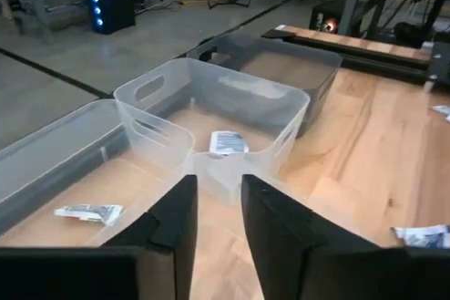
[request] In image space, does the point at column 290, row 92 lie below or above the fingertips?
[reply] above
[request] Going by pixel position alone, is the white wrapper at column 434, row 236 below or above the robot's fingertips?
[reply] below
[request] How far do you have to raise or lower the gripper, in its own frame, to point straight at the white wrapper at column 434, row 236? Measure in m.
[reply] down 0.122 m
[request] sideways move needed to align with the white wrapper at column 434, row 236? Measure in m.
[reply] right 0.212 m
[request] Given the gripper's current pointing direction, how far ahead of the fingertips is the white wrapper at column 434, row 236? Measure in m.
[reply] about 0.128 m
